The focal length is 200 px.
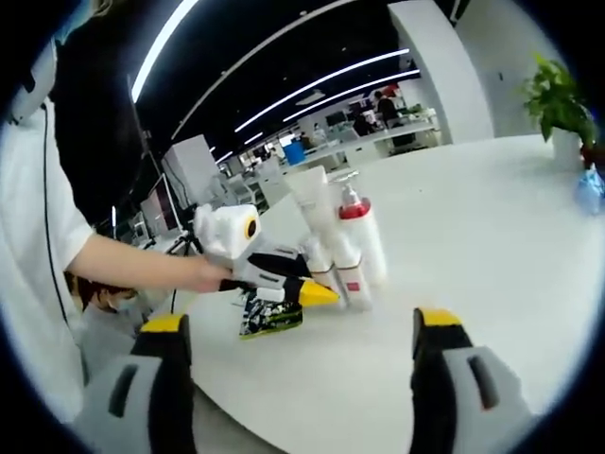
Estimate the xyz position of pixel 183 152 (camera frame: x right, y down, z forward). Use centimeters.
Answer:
(-280.9, -175.0, 392.4)

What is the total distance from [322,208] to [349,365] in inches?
7.63

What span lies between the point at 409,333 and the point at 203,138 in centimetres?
552.8

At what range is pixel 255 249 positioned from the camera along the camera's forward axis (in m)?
0.27

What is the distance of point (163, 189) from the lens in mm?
633

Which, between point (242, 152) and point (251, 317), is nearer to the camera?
point (251, 317)

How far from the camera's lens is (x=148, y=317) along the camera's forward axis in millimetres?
446

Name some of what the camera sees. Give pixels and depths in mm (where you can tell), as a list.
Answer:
- white table [473,246]
- short bottle [353,281]: 214 mm
- dark green sachet [269,317]: 295 mm

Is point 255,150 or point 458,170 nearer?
point 458,170

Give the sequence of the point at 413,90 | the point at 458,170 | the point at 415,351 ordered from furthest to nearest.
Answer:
the point at 413,90 > the point at 458,170 > the point at 415,351

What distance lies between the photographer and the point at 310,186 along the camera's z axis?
0.24 m

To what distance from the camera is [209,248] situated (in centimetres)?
22.1

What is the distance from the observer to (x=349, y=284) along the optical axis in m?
0.22

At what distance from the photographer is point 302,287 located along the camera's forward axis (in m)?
0.22

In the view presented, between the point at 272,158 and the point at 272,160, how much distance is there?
0.04 m

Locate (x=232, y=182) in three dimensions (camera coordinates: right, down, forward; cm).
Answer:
(-132.7, -84.0, 359.9)

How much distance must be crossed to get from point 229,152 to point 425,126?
4964 mm

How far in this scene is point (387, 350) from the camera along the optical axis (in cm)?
17.0
